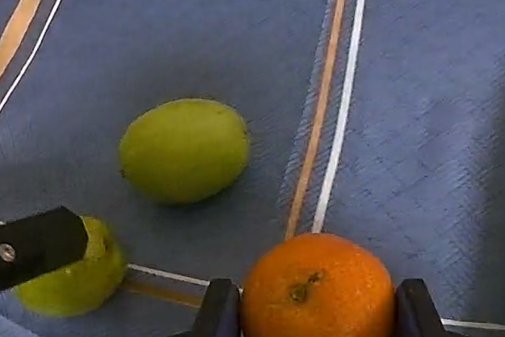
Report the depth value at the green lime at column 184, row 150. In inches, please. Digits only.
7.0
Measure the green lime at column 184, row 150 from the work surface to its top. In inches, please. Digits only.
1.2
